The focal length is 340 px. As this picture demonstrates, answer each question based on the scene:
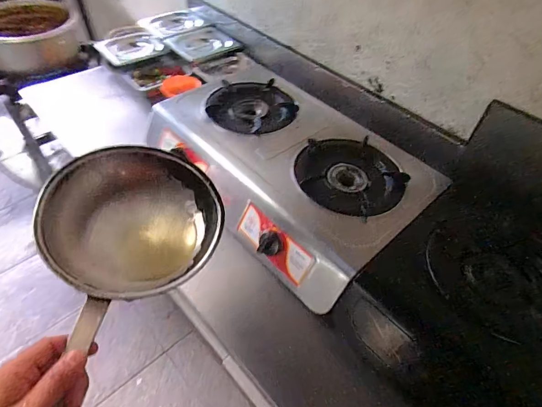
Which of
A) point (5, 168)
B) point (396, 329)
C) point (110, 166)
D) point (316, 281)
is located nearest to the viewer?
point (110, 166)

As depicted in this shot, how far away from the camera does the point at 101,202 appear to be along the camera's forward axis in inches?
17.48

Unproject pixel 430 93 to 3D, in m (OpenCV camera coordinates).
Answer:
(0.338, -0.232, 0.728)

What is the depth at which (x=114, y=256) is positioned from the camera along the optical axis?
0.417 m

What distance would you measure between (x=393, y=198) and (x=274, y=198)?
0.742 ft

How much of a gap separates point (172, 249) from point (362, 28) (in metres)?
0.664

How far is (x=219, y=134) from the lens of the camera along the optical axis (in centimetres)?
73.7

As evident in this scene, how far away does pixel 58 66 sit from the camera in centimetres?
171.4

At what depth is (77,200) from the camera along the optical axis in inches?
16.03

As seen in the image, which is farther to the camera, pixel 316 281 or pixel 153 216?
pixel 316 281

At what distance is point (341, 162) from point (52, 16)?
5.666ft

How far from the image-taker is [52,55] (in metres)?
1.693

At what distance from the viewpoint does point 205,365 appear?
1309 millimetres

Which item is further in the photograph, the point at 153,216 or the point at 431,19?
the point at 431,19

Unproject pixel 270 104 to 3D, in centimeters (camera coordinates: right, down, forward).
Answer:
(-0.2, -23.3, 81.3)

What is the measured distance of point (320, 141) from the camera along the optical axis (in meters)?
0.708

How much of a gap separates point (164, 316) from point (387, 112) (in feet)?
3.824

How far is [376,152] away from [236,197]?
0.302 metres

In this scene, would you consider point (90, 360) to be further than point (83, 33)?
No

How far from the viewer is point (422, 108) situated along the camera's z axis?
29.39 inches

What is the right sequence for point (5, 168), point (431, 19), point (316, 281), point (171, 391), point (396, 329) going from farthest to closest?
point (5, 168)
point (171, 391)
point (431, 19)
point (316, 281)
point (396, 329)

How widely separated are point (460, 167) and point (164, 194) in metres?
0.587

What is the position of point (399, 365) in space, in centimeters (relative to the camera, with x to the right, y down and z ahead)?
(18.4, 23.2, 49.2)
